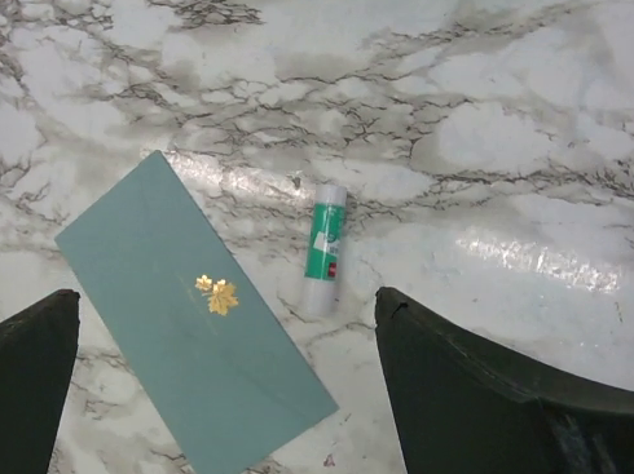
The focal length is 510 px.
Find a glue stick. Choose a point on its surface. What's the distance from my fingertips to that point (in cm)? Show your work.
Where the fingertips would meet: pixel (225, 301), depth ≈ 14.9 cm
Glue stick: pixel (330, 198), depth ≈ 32.1 cm
Forward = object depth - fingertip depth = 32.1 - 14.9 = 17.2 cm
Right of the fingertips ≈ 5.9 cm
Down from the fingertips ≈ -4.2 cm
Straight-line distance = √(forward² + right² + down²) = √(17.2² + 5.9² + (-4.2)²) = 18.7 cm
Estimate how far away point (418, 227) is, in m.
0.318
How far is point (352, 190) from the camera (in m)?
0.332
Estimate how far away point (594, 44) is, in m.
0.296
